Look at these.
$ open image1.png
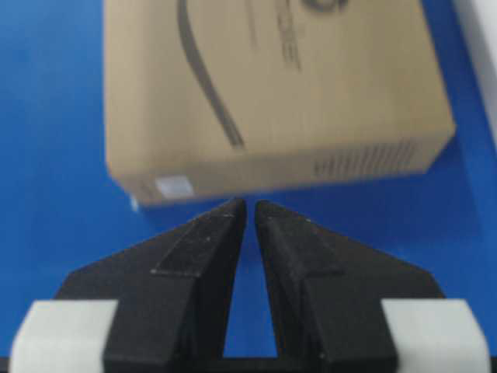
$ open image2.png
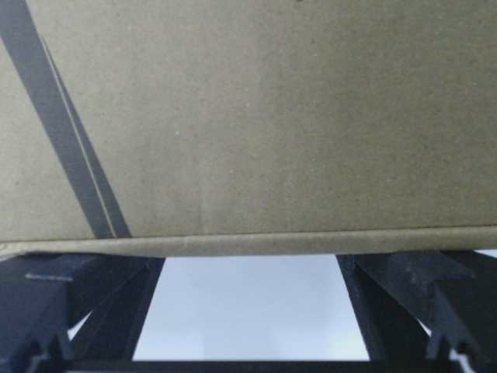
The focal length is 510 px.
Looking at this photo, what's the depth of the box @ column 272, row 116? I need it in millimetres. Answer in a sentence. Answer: It's 93 mm away.
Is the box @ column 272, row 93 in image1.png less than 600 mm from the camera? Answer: Yes.
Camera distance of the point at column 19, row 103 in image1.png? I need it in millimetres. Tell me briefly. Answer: About 390 mm from the camera.
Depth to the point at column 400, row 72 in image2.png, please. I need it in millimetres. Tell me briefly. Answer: Estimated at 89 mm.
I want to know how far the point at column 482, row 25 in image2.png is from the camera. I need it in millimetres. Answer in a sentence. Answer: The camera is 85 mm from the point at column 482, row 25 in image2.png.
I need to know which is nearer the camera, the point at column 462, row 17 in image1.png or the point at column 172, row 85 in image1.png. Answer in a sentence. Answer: The point at column 172, row 85 in image1.png is closer.
